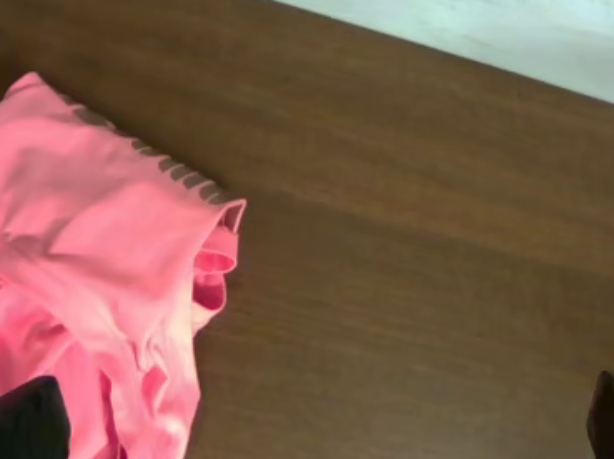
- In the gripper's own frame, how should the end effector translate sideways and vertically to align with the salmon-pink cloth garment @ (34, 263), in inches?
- Move the gripper 6.3 in to the left and 3.2 in down.
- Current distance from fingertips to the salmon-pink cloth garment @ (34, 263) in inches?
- 9.9 in, roughly.
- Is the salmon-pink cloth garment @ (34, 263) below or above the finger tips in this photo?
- The salmon-pink cloth garment @ (34, 263) appears above the finger tips in the photo.
